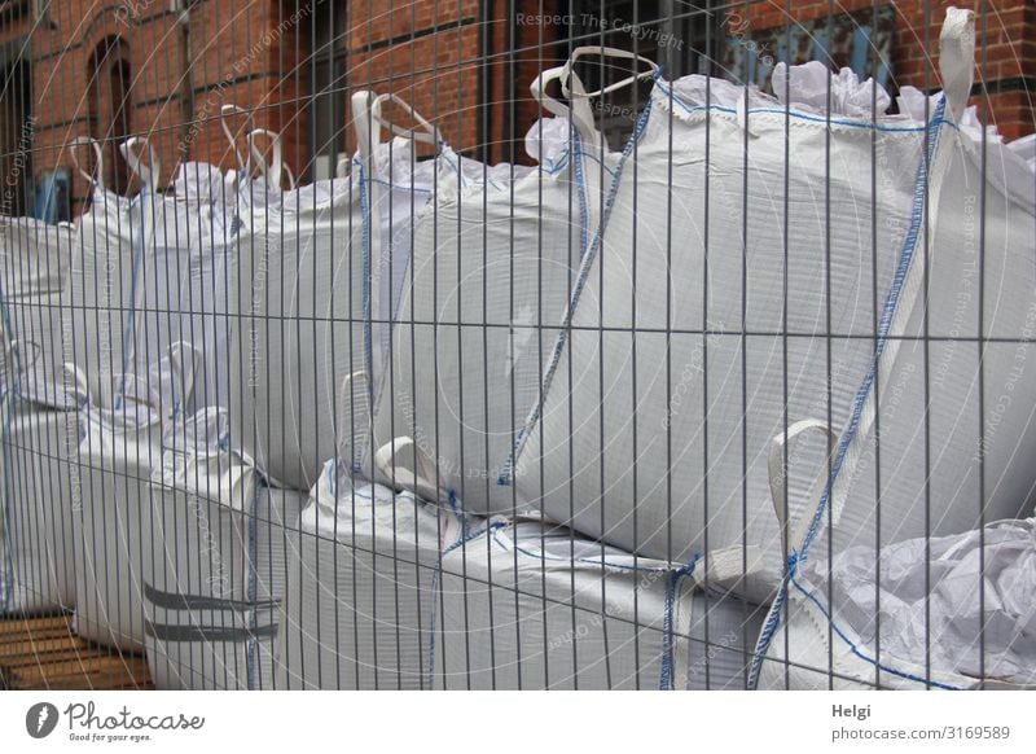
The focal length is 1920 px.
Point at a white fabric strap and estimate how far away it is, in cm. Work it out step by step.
Location: (782, 477)
Edge pixels: (788, 551), (804, 419)
Span in pixels = √((804 - 788)² + (551 - 419)²) = 133 px
Real span ≈ 24.0 cm
Depth = focal length · real span / span in pixels = 1920 · 24.0 / 133 = 346.5 cm
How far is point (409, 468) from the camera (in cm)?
446.6
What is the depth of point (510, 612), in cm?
398.8
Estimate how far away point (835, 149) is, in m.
3.628
